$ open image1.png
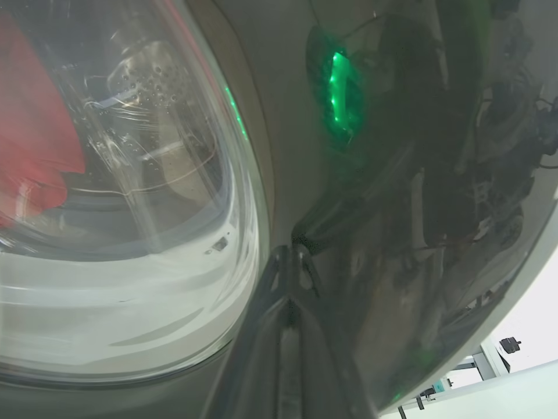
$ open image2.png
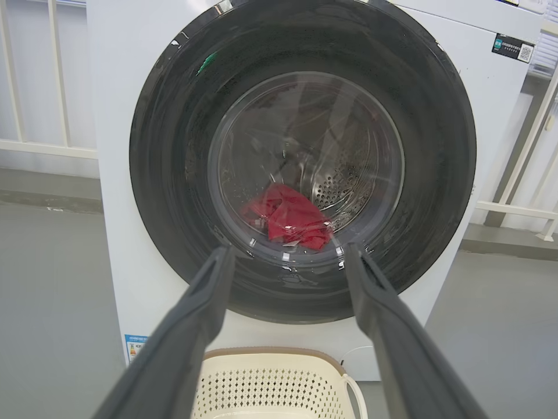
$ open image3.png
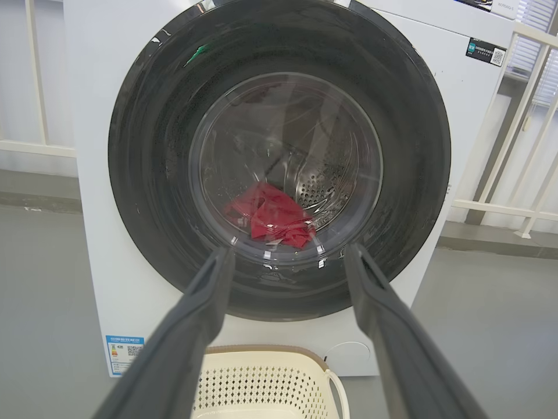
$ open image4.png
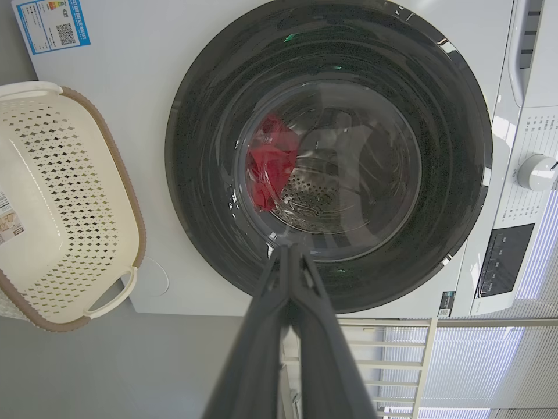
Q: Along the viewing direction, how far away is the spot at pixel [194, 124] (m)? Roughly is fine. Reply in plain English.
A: The depth of the spot at pixel [194, 124] is 0.4 meters.
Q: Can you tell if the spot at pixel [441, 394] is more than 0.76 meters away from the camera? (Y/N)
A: Y
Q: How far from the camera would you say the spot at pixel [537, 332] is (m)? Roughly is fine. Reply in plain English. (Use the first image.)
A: From where the picture was taken, the spot at pixel [537, 332] is about 1.5 meters away.
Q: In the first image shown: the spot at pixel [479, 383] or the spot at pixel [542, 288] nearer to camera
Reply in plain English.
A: Out of the spot at pixel [479, 383] and the spot at pixel [542, 288], closest to the camera is the spot at pixel [479, 383].
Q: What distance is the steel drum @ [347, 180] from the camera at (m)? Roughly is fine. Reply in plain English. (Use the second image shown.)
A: The steel drum @ [347, 180] appears at a camera distance of 0.5 meters.
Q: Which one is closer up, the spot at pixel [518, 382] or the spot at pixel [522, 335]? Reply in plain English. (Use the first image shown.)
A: In the depth comparison of the spot at pixel [518, 382] and the spot at pixel [522, 335], the closer one is the spot at pixel [518, 382].
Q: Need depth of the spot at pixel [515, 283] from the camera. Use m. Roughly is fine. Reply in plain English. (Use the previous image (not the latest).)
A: The distance from the camera to the spot at pixel [515, 283] comes out to 1.1 meters.
